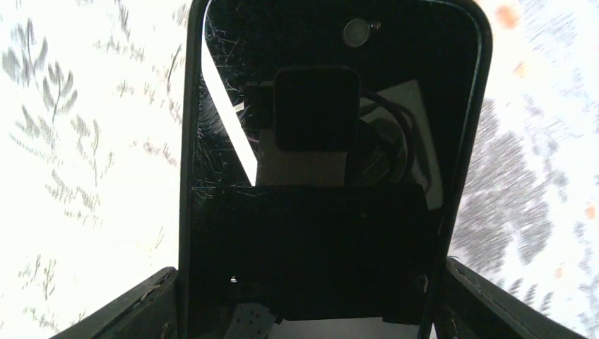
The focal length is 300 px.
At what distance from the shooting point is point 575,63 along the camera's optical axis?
0.898 ft

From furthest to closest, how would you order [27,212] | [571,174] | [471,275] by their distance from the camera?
[571,174] > [27,212] > [471,275]

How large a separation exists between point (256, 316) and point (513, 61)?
11.14 inches

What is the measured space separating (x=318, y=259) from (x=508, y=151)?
231 millimetres

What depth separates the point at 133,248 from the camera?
6.13 inches

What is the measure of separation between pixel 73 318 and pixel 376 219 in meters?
0.16

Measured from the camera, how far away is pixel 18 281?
5.52 inches

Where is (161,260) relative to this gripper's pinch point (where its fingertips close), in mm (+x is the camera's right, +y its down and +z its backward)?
(-76, 13, -64)

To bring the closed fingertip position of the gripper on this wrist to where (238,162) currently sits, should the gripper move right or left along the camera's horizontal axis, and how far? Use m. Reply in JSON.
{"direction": "left", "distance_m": 0.018}

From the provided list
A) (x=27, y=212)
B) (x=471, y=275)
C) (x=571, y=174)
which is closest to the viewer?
(x=471, y=275)

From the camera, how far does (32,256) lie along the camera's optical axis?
14.2cm

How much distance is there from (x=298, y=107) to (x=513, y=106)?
248 mm

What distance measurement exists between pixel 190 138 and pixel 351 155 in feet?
0.14

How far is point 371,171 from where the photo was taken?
0.263 ft

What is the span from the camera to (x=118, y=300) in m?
0.07

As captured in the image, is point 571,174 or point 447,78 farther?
point 571,174

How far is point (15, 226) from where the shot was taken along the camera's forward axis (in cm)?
14.1

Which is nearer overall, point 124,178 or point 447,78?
point 447,78

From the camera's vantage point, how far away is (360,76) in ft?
0.25

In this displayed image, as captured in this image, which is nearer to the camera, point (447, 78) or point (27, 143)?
point (447, 78)

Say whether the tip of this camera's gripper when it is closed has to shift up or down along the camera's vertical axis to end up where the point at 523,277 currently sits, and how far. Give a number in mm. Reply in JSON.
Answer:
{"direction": "down", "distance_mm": 51}

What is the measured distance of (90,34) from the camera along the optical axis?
153 millimetres

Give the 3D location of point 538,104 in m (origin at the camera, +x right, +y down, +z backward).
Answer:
(0.203, -0.058, -0.256)

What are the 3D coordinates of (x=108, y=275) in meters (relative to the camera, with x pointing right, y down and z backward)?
(-0.097, 0.052, -0.152)

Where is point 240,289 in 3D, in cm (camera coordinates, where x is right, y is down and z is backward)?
(-1.7, 3.3, -8.5)

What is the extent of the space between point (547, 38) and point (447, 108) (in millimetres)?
277

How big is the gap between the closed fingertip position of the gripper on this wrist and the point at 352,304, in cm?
1.6
